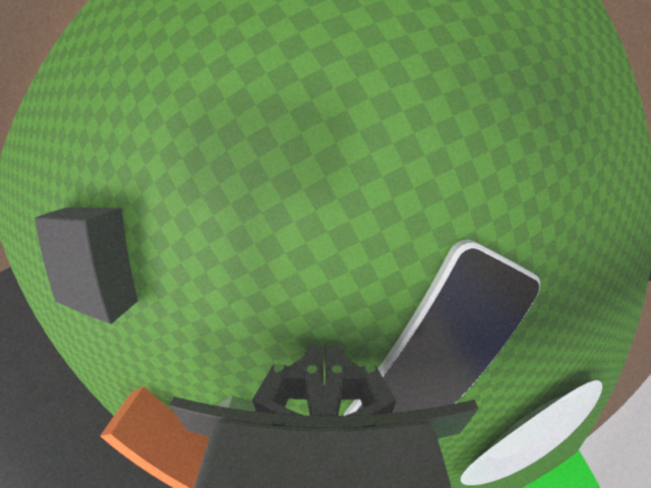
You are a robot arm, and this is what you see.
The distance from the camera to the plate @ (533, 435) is 18 centimeters.
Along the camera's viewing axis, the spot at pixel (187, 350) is 14 centimeters out.
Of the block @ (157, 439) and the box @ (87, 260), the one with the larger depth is the block.
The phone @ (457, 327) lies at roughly 12 centimeters from the camera.
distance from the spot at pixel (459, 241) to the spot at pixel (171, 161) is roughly 14 centimeters
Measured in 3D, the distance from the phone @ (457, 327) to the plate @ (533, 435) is 26 centimeters.
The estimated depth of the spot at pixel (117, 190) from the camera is 11 centimeters.
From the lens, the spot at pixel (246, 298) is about 12 centimeters away.
